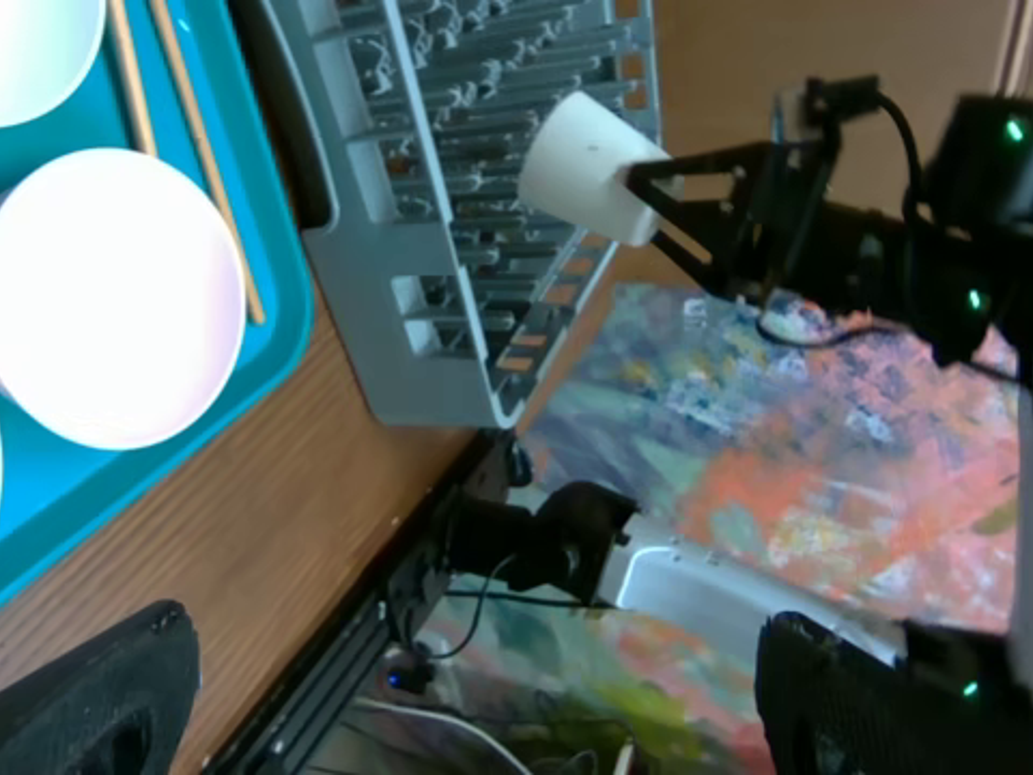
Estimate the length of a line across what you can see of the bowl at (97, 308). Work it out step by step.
Real span ≈ 11.8 cm
Opposite edges: (24, 181), (190, 422)
Apparent span = √((190 − 24)² + (422 − 181)²) = 293 px
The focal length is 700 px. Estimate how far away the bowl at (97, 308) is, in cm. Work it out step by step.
Distance = focal length × real span / apparent span = 700 × 11.8 / 293 = 28.2 cm
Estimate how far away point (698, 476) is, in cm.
108.9
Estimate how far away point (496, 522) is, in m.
0.55
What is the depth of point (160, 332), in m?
0.33
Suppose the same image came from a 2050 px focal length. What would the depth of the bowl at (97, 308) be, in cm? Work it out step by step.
Distance = focal length × real span / apparent span = 2050 × 11.8 / 293 = 82.6 cm
